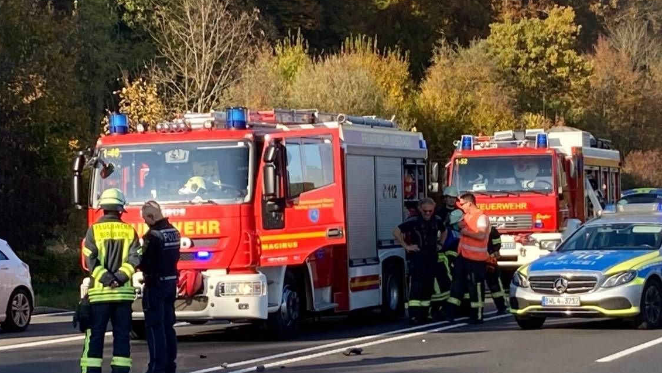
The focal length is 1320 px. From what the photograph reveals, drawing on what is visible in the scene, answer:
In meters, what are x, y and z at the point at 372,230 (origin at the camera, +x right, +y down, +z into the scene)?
(0.59, 0.62, 18.74)

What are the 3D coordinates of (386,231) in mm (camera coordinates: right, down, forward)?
(804, 658, 19239)

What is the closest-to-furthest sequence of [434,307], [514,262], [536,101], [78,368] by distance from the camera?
[78,368] → [434,307] → [514,262] → [536,101]

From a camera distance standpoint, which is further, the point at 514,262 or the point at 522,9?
the point at 522,9

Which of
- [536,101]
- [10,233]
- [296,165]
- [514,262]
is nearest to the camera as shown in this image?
[296,165]

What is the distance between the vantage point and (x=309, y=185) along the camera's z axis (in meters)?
17.1

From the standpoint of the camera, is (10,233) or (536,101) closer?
(10,233)

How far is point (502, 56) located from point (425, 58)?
6.85 metres

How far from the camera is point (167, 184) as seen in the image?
16410mm

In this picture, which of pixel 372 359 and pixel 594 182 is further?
pixel 594 182

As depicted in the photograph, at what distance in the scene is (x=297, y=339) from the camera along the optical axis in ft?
55.8

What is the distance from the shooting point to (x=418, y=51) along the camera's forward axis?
62.1 meters

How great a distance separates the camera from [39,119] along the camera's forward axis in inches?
1205

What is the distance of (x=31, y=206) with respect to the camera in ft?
96.2

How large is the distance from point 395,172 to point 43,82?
12.7m

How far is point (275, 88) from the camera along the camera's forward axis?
38122mm

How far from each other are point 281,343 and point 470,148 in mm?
10236

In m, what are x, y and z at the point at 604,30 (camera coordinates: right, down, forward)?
(16.20, -9.22, 78.00)

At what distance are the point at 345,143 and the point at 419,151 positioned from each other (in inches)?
133

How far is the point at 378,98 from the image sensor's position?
39.4 m

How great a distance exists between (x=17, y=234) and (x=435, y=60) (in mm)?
29293

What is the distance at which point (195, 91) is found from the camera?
3833cm

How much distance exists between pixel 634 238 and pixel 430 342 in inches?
136
